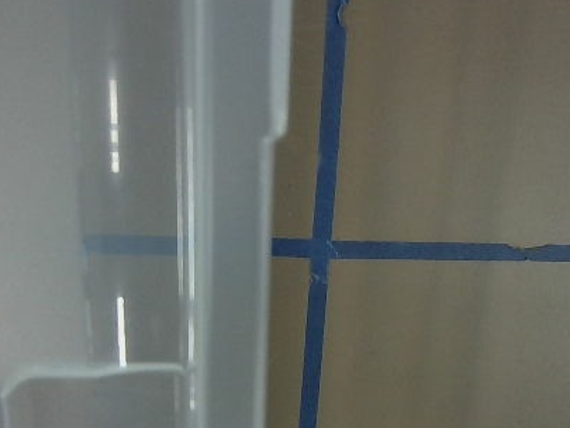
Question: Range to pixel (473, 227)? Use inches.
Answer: 13.4 in

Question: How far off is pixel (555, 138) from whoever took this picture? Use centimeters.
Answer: 33.1 cm

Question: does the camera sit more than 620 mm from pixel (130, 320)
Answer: nope

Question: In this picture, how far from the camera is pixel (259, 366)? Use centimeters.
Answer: 35.0 cm

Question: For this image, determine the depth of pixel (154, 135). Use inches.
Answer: 12.3 in

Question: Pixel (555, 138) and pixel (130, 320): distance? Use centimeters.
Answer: 23.6 cm

